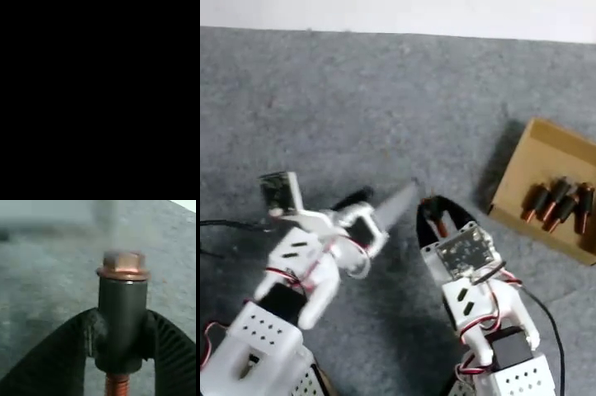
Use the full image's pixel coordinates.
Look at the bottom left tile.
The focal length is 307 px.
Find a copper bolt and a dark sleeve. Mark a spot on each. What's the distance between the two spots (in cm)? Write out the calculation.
Copper bolt: at (123, 264), depth ≈ 11.6 cm
Dark sleeve: at (121, 313), depth ≈ 11.3 cm
Offset across the image ≈ 1.8 cm
Depth offset = 11.6 − 11.3 = 0.3 cm
Distance = √(offset across the image² + depth offset²) = √(1.8² + 0.3²) = 1.8 cm
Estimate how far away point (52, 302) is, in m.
0.253
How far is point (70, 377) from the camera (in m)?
0.085
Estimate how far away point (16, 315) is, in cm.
23.2
